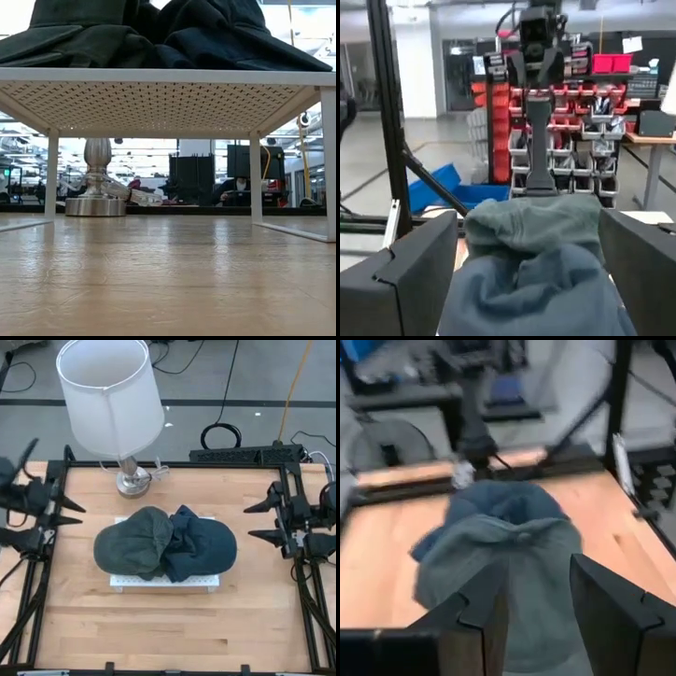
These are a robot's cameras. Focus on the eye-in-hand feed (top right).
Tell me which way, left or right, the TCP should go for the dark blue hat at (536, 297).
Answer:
Right.
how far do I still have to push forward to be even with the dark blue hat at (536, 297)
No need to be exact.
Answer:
4 in.
